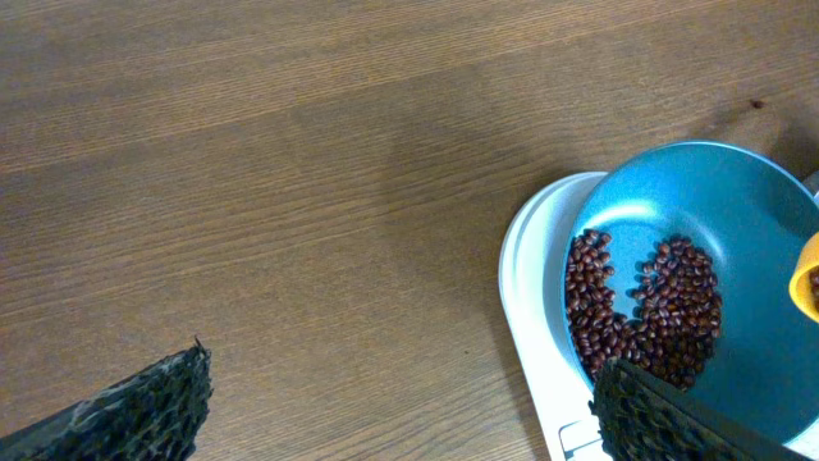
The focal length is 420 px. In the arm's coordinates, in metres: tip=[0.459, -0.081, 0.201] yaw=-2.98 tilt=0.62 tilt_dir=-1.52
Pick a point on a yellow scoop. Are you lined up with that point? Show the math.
Yellow scoop: at (800, 287)
Going straight down, the gripper lands at: (385, 324)
Error right in the picture ≈ 0.171 m
Error up in the picture ≈ 0.025 m
Picture right, in the arm's axes = (cos(yaw), sin(yaw)) = (cos(-2.98), sin(-2.98)) = (-0.987, -0.161)
Picture up, in the arm's axes = (-sin(yaw), cos(yaw)) = (0.161, -0.987)
Move = error right * picture right + error up * picture up = 0.171 * (-0.987, -0.161) + 0.025 * (0.161, -0.987) = (-0.165, -0.052) m
New position = tip + move = (0.459, -0.081) + (-0.165, -0.052) = (0.294, -0.133) m
Length of the move = sqrt((-0.165)^2 + (-0.052)^2) = 0.173 m
Lined up (within 0.02 m)? 0.173 >= 0.02, so no
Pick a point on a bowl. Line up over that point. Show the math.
Bowl: at (704, 191)
Going straight down, the gripper lands at: (385, 324)
Error right in the picture ≈ 0.198 m
Error up in the picture ≈ 0.087 m
Picture right, in the arm's axes = (cos(yaw), sin(yaw)) = (cos(-2.98), sin(-2.98)) = (-0.987, -0.161)
Picture up, in the arm's axes = (-sin(yaw), cos(yaw)) = (0.161, -0.987)
Move = error right * picture right + error up * picture up = 0.198 * (-0.987, -0.161) + 0.087 * (0.161, -0.987) = (-0.181, -0.118) m
New position = tip + move = (0.459, -0.081) + (-0.181, -0.118) = (0.278, -0.199) m
Length of the move = sqrt((-0.181)^2 + (-0.118)^2) = 0.216 m
Lined up already (within 0.02 m)? 0.216 >= 0.02, so no
